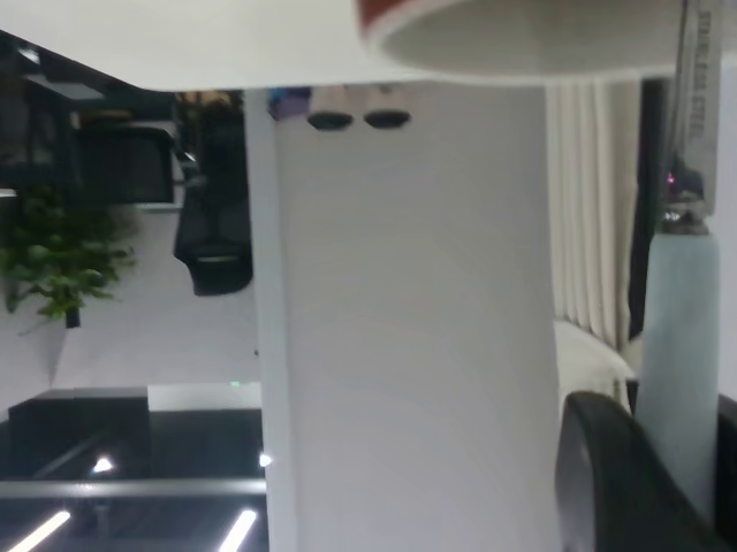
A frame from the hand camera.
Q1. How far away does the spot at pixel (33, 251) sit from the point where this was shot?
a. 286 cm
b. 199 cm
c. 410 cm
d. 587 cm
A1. d

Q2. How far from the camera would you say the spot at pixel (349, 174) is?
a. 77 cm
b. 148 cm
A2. b

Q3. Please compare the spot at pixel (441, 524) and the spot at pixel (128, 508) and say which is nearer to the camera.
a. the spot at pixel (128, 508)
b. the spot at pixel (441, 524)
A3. b

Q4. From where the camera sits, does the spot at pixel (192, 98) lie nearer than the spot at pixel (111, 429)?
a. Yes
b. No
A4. a

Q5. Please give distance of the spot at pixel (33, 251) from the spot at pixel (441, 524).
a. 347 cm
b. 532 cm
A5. b

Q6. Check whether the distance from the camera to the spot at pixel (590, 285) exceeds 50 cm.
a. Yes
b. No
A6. a

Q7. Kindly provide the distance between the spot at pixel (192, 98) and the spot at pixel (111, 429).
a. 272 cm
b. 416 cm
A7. b

